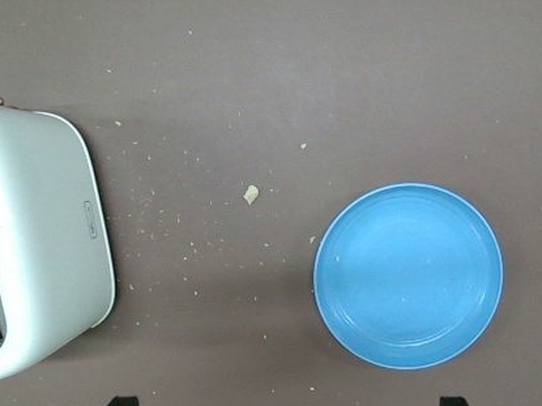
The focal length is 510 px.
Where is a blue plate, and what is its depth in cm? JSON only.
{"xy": [406, 274], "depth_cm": 54.8}
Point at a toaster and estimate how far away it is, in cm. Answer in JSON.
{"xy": [18, 165], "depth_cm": 39.8}
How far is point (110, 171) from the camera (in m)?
0.536
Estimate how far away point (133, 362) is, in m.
0.560
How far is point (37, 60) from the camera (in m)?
0.523
